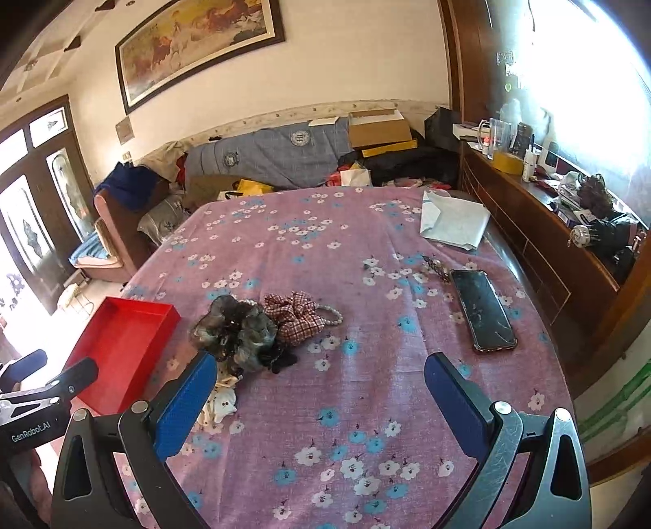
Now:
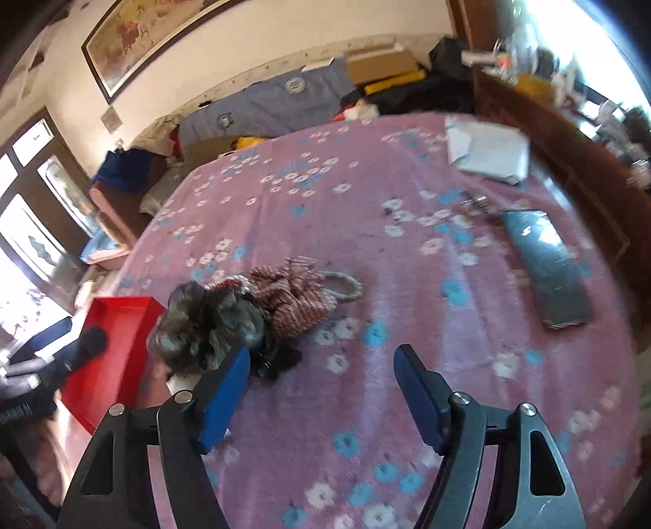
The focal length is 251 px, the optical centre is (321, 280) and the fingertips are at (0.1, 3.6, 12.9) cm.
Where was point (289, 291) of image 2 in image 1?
[293, 313]
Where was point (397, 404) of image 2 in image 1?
[364, 392]
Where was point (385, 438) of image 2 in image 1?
[356, 414]
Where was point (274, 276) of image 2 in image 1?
[283, 302]
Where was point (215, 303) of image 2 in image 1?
[244, 312]
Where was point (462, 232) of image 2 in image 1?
[418, 285]
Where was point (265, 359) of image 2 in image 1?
[271, 358]
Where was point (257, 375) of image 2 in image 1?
[263, 370]
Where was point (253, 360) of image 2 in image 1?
[260, 360]
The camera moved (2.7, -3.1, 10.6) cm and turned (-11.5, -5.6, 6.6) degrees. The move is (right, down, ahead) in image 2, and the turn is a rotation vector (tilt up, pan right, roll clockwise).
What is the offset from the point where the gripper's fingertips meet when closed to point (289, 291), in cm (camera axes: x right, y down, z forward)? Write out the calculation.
Same point in image 1: (293, 313)
Lens distortion: small
Corrected for the turn = (293, 313) rotated by (11.5, 5.6, -6.6) degrees = (319, 264)
Shift in x = 319 - 289 = 30 px
Pixels from centre = 319 - 321 = -2 px
Depth = (focal length * move right - pixels from centre * move ahead) / shift = (251 * 2.7 - (-2) * 10.6) / 30 = (677.7 - (-21.2)) / 30 = 698.9 / 30 = 23.3 cm
Right of the camera = (x - centre x) * depth / focal length = (289 - 321) * 23.3 / 251 = -3.0 cm
Down from the camera = (y - centre y) * depth / focal length = (291 - 280) * 23.3 / 251 = 1.0 cm
Offset = (right, down, depth) - fingertips = (-3.0, 1.0, 23.3) - (0.1, 3.6, 12.9) = (-3.1, -2.6, 10.4) cm
Would closing now pinch that exact spot? no
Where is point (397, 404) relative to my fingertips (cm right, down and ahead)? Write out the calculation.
Same point in image 1: (364, 392)
Lens distortion: noticeable, but triangulation still works here
Corrected for the turn = (364, 392) rotated by (11.5, 5.6, -6.6) degrees = (396, 331)
Shift in y = 331 - 404 = -73 px
Pixels from centre = 331 - 280 = 51 px
Depth = (focal length * move down - pixels from centre * move ahead) / shift = (251 * (-3.1) - 51 * 10.6) / (-73) = (-778.1 - 540.6) / (-73) = -1318.7 / (-73) = 18.1 cm
Right of the camera ~ 6.2 cm
Down from the camera ~ 10.1 cm
Offset = (right, down, depth) - fingertips = (6.2, 10.1, 18.1) - (0.1, 3.6, 12.9) = (6.1, 6.5, 5.2) cm
Would closing now pinch that exact spot? no
